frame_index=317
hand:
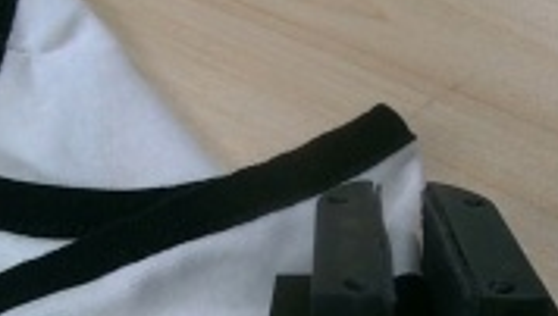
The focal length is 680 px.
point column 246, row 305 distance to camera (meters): 0.103
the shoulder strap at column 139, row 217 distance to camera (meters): 0.114
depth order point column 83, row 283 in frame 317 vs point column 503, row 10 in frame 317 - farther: point column 503, row 10 in frame 317
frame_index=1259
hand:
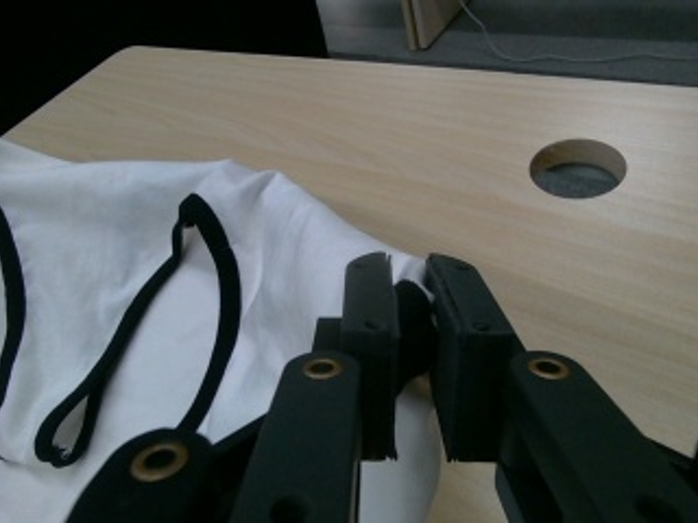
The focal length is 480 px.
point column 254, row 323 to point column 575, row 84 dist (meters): 0.257
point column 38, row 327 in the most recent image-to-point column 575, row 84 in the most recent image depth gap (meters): 0.050
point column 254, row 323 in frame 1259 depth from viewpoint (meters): 0.217
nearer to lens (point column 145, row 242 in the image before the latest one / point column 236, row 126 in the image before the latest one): point column 145, row 242 in the image before the latest one
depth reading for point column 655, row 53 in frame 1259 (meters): 1.348
